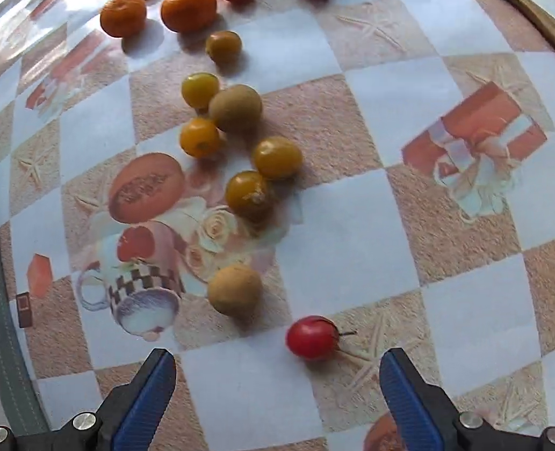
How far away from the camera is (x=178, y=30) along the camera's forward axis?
0.618 feet

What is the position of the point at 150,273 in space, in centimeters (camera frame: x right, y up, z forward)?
(-7.1, -2.5, 17.3)

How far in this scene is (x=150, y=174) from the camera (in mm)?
184

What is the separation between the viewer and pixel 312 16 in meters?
0.19

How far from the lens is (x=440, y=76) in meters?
0.17

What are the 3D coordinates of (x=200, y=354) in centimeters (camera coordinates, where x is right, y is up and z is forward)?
(-4.1, -6.7, 16.2)

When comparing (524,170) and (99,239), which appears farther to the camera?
(99,239)

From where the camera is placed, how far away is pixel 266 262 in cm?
16.5

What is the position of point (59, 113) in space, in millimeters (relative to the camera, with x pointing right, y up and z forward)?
(-169, 95, 209)

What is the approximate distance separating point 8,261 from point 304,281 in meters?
0.23

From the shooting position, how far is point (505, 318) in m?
0.14

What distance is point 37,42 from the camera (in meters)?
0.24

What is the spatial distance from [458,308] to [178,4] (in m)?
0.24

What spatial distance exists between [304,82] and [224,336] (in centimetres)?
14.8

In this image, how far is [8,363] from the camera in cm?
16.2

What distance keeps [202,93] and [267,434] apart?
188mm

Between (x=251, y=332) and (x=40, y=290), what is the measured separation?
0.512 feet

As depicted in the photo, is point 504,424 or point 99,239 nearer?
point 504,424

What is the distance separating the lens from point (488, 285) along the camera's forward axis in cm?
14.6

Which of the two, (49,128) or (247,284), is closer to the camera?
(247,284)

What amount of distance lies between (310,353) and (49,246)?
18.6cm
